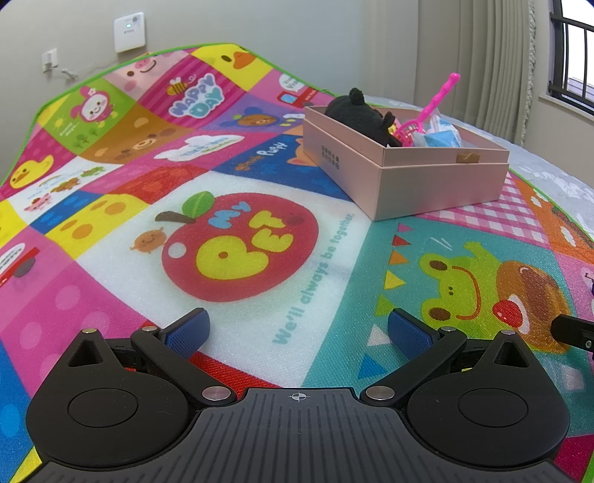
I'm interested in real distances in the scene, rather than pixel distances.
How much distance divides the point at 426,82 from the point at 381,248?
1627 millimetres

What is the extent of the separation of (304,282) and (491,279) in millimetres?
141

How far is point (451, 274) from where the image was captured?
175 millimetres

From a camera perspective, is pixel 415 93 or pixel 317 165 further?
pixel 415 93

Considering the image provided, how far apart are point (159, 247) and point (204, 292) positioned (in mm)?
71

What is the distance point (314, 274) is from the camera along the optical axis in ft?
0.59

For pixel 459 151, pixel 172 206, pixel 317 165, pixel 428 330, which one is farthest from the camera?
pixel 317 165

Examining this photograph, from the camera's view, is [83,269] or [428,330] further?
[83,269]

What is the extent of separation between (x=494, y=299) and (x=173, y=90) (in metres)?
0.73

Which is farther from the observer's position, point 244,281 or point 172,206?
point 172,206

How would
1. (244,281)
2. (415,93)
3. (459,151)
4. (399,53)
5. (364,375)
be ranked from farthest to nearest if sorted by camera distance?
(415,93), (399,53), (459,151), (244,281), (364,375)

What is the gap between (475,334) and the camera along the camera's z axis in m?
0.13

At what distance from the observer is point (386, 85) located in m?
1.24

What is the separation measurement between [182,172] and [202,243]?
0.17 meters

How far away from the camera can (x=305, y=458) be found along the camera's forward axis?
0.133 ft

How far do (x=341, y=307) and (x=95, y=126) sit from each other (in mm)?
680

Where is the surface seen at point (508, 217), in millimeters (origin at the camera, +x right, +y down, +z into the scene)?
(238, -28, 241)

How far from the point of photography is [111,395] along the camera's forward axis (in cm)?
4.9

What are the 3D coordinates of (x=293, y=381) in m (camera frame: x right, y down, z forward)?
(-0.002, 0.065, 0.117)

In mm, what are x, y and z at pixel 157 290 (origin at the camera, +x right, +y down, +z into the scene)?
(-93, 32, 164)

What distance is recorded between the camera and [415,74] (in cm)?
122.6

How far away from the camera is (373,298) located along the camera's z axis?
0.528 ft

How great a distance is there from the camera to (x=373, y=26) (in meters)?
1.06
